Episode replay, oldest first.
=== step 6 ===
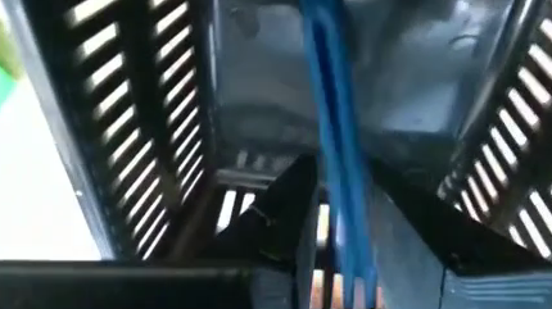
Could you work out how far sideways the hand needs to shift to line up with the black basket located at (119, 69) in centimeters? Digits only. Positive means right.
-4.9
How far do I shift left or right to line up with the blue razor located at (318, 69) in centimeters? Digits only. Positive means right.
-0.6
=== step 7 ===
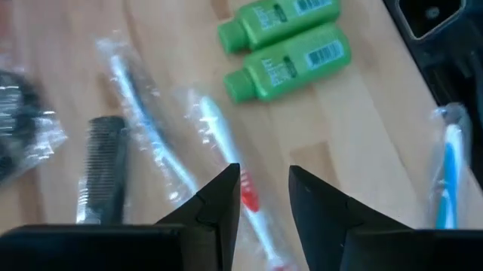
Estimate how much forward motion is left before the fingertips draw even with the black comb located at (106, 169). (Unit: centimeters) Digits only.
7.2
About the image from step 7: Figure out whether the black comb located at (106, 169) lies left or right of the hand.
left
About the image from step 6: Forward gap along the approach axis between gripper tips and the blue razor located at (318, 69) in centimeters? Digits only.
0.8
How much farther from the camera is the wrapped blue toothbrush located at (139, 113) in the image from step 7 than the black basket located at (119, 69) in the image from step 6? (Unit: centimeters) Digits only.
11.3
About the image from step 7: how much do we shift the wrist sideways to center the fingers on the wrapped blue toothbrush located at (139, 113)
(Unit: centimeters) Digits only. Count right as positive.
-9.6
